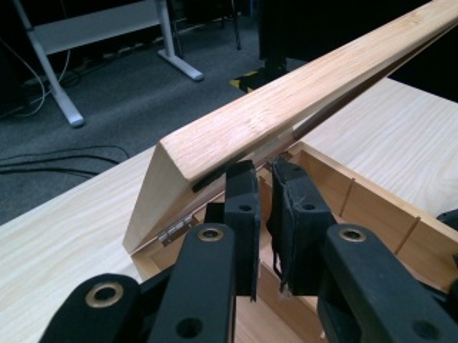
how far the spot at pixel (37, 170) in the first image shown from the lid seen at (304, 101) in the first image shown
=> Approximately 1569 mm
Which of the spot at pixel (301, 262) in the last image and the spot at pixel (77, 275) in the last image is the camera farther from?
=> The spot at pixel (77, 275) in the last image
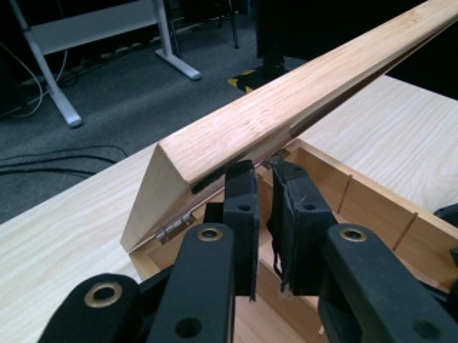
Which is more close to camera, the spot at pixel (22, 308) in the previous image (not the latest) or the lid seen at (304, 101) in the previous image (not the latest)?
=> The lid seen at (304, 101) in the previous image (not the latest)
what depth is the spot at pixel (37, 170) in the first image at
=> Approximately 1400 mm
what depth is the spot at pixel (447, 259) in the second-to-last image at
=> Approximately 282 mm
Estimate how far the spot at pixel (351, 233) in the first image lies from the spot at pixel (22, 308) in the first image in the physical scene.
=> Approximately 365 mm
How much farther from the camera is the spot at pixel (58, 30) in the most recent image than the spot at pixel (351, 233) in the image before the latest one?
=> 1627 mm
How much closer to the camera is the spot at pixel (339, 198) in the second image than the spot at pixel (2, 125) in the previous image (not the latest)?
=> 1338 mm
